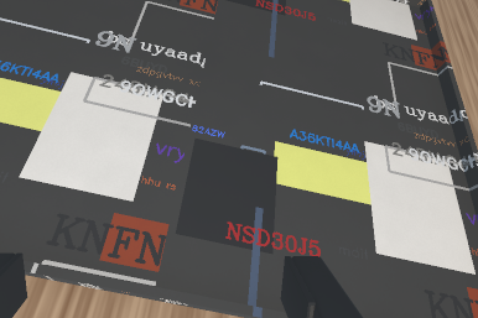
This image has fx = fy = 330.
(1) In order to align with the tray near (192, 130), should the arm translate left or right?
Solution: right
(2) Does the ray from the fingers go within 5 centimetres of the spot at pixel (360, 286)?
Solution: no
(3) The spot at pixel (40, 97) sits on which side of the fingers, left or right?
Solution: left
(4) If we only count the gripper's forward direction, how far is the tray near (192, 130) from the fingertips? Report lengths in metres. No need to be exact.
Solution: 0.08 metres
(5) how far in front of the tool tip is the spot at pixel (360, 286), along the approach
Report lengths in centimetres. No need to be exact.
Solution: 3 centimetres
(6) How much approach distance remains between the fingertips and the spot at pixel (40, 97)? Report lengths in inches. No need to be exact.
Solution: 3 inches
